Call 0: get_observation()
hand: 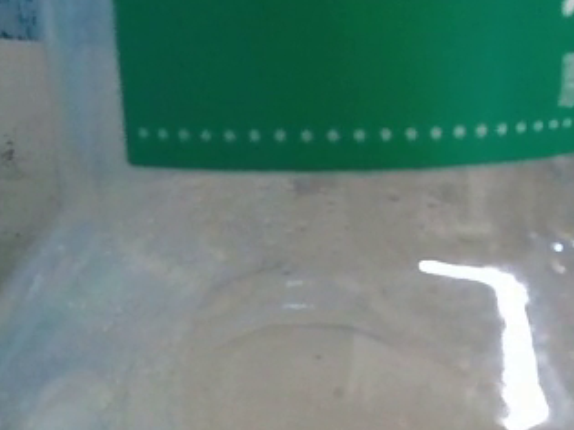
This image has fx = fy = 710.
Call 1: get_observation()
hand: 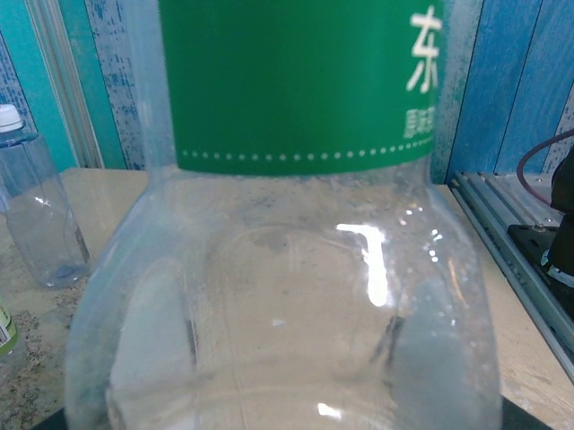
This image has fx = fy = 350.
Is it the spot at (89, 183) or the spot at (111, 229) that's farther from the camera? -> spot at (89, 183)
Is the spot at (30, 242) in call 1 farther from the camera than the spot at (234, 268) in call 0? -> Yes
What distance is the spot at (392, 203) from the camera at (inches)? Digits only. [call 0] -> 12.2
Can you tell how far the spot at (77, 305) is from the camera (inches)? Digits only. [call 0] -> 11.1
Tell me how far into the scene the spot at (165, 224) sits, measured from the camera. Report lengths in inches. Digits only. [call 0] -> 12.0
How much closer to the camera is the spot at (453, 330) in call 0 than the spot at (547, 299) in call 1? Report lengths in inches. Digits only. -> 3.0
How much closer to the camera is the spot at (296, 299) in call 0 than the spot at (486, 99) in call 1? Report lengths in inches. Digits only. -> 11.7
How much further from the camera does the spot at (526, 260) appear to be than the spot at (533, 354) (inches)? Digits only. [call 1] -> 4.5
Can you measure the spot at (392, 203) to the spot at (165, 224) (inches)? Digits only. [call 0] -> 3.9
